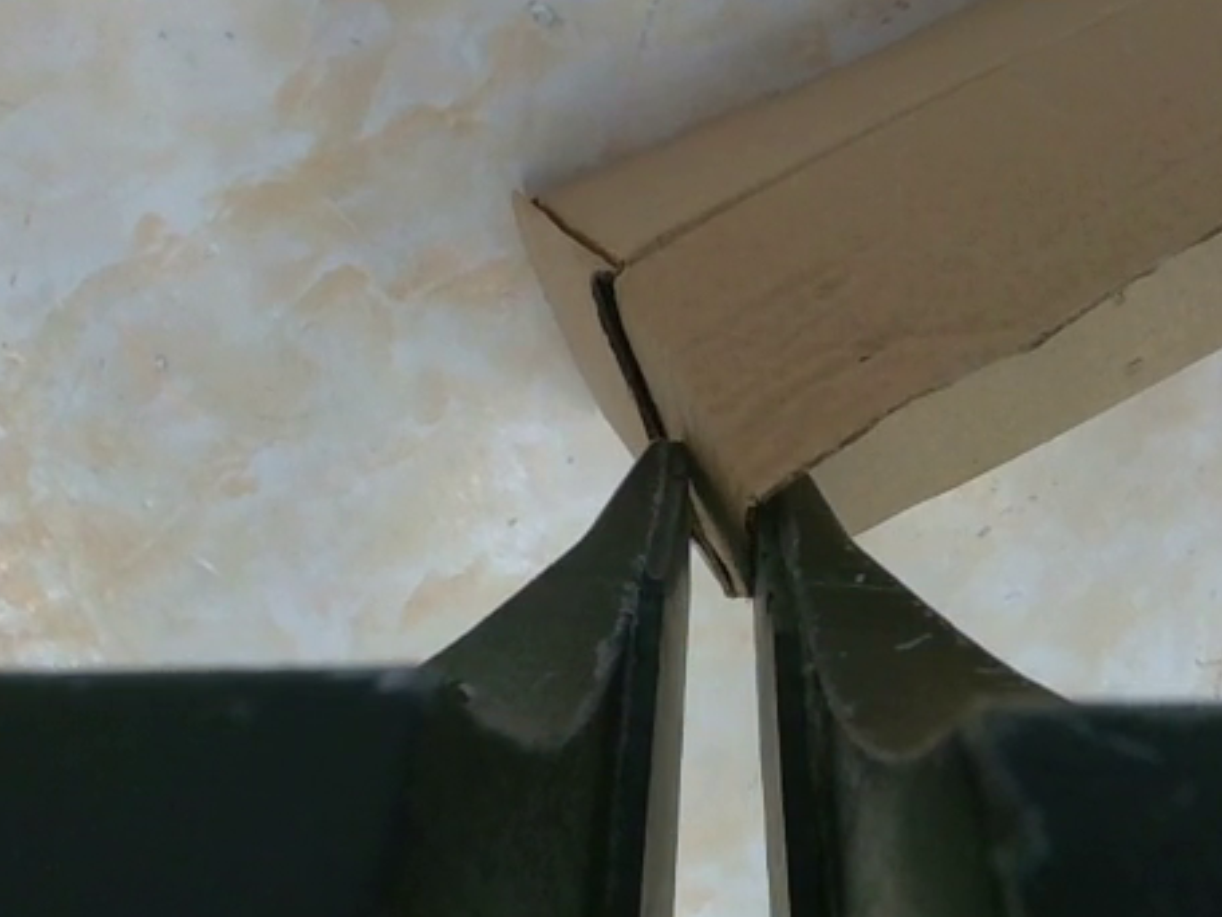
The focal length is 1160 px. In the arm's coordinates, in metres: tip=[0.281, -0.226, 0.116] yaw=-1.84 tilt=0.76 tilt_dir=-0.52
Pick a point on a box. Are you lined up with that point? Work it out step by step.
Box: at (925, 256)
Where the gripper would land, going straight down: (607, 348)
Offset right in the image ≈ 0.020 m
Offset up in the image ≈ 0.029 m
Image right, in the arm's axes = (cos(yaw), sin(yaw)) = (cos(-1.84), sin(-1.84)) = (-0.266, -0.964)
Image up, in the arm's axes = (-sin(yaw), cos(yaw)) = (0.964, -0.266)
Move = offset right · image right + offset up · image up = 0.020 · (-0.266, -0.964) + 0.029 · (0.964, -0.266) = (0.023, -0.027) m
New position = tip + move = (0.281, -0.226) + (0.023, -0.027) = (0.304, -0.253) m
Distance to move = √(0.023² + (-0.027)²) = 0.035 m
Lined up (within 0.02 m)? 0.035 ≥ 0.02, so no
